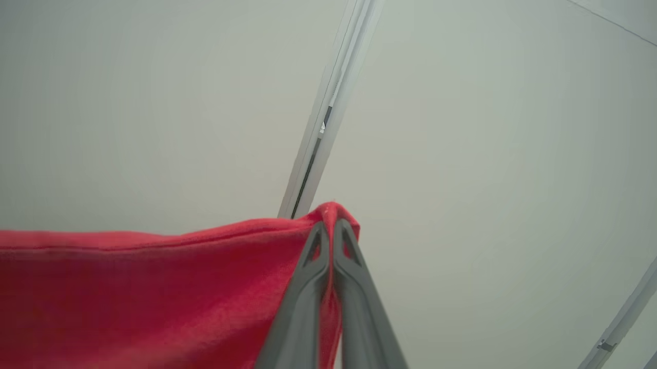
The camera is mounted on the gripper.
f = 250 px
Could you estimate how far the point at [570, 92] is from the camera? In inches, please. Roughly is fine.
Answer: The camera is 22 inches from the point at [570, 92].
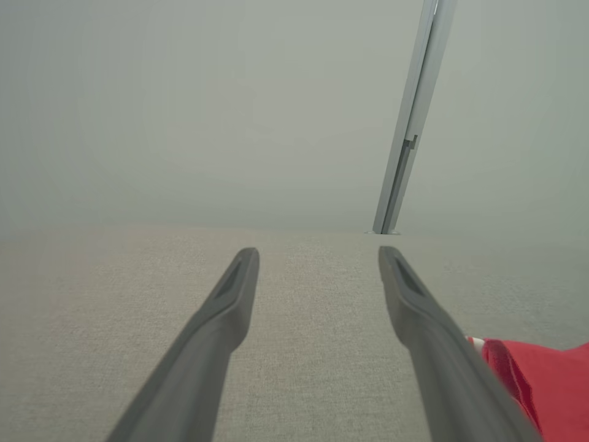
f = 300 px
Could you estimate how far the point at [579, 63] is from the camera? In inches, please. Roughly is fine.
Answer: The camera is 26 inches from the point at [579, 63].
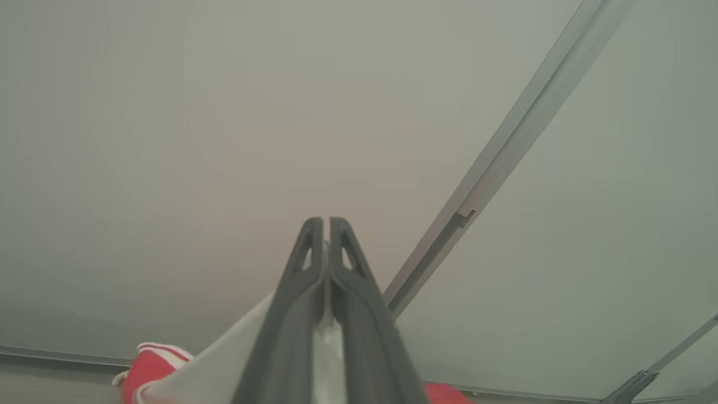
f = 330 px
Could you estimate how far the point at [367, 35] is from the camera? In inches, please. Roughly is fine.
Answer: The camera is 13 inches from the point at [367, 35].
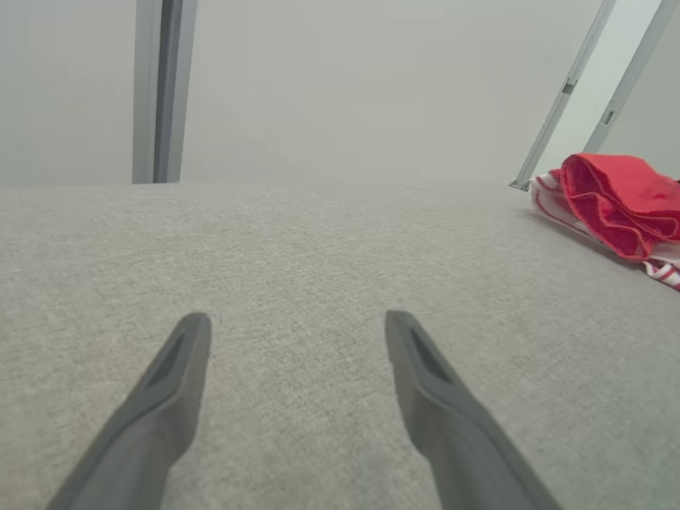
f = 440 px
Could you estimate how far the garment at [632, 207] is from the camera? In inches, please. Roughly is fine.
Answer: The camera is 14 inches from the garment at [632, 207].
